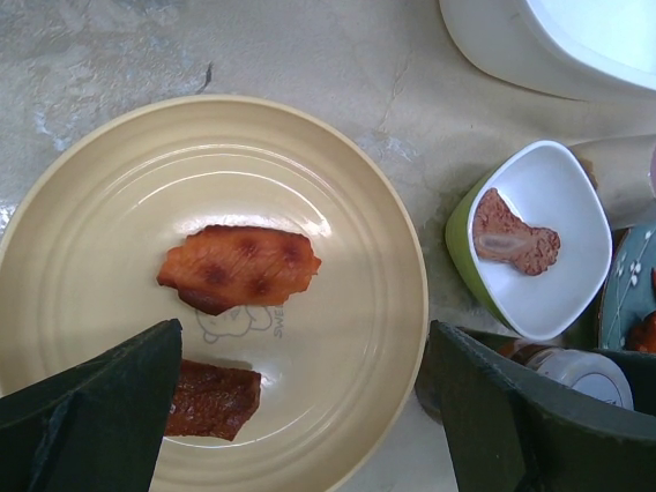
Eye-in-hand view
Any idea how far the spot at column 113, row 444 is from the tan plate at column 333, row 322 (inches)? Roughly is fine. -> Around 6 in, point to point.
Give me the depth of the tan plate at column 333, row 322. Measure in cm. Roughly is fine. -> Close to 25 cm.
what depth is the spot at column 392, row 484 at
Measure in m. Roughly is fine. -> Somewhere near 0.26 m.
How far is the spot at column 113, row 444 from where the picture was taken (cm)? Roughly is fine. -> Looks like 10 cm.
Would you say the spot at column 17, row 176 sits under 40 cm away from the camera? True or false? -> true
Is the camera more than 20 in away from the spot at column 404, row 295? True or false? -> false
